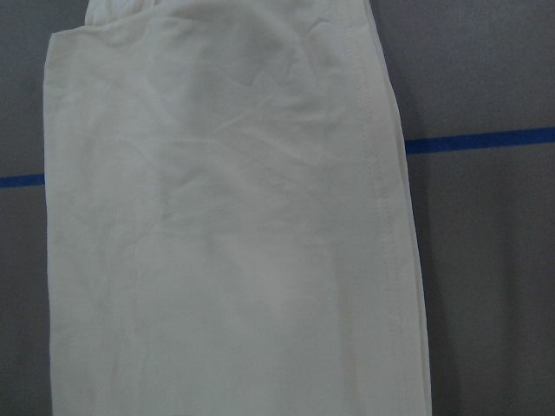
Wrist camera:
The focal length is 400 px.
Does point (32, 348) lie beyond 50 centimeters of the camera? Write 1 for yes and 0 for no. 0
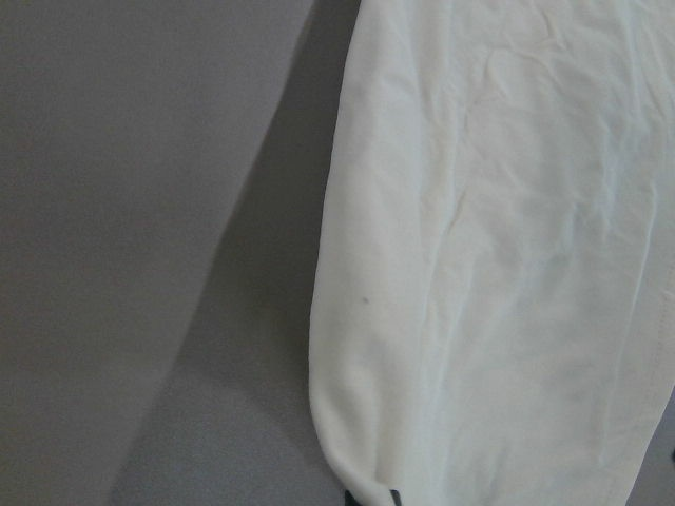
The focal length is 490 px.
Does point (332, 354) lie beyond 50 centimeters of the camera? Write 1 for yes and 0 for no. 0
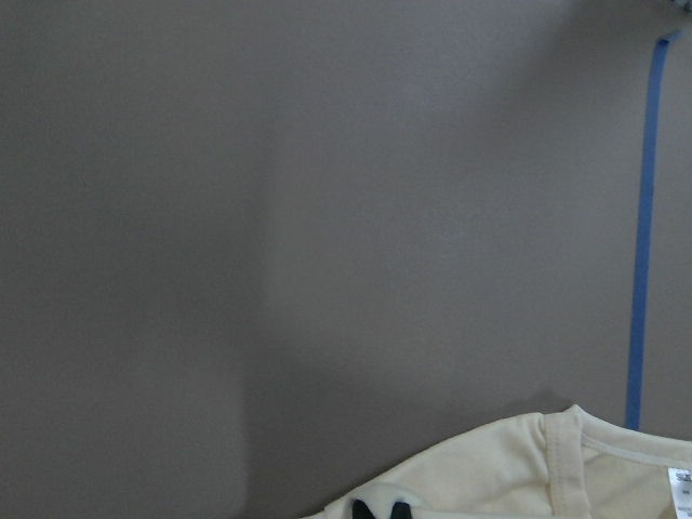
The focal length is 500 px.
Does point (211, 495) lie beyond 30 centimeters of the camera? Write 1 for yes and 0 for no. 0
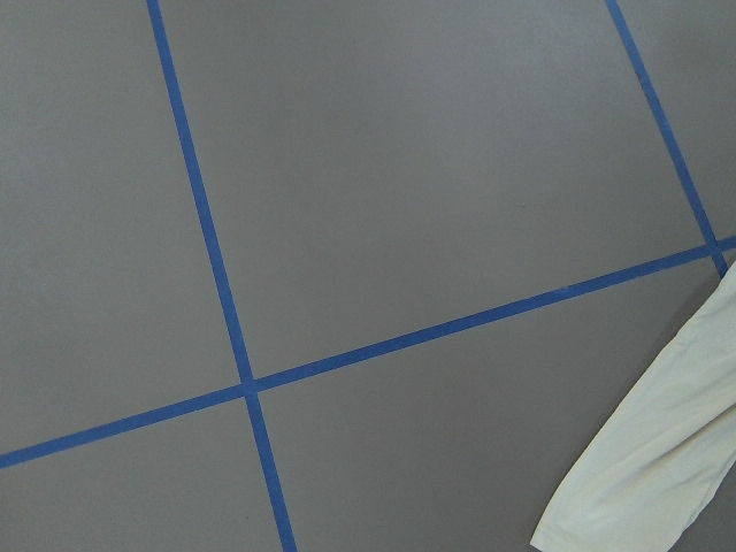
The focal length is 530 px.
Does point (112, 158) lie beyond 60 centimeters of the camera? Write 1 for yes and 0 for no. 0
